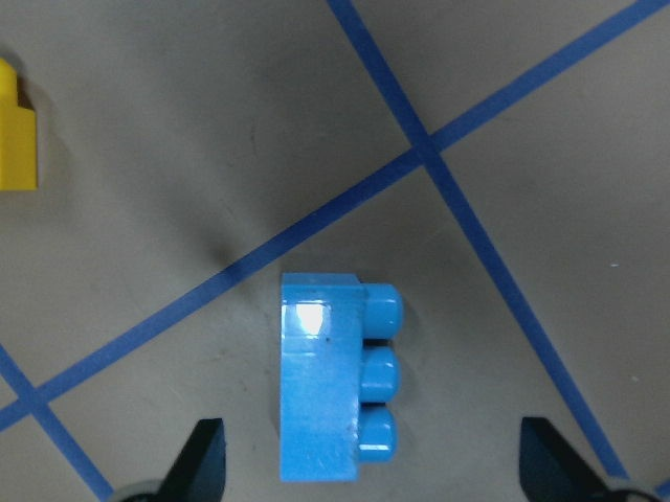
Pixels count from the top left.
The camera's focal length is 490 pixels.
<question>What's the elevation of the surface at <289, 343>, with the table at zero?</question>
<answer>3.3 cm.</answer>
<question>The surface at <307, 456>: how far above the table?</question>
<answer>3.2 cm.</answer>
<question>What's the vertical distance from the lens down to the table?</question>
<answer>24.4 cm.</answer>
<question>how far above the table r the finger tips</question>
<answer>9.5 cm.</answer>
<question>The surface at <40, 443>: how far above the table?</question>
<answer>0.0 cm.</answer>
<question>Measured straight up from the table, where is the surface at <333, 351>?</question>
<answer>3.2 cm.</answer>
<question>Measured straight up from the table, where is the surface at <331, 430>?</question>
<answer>3.2 cm.</answer>
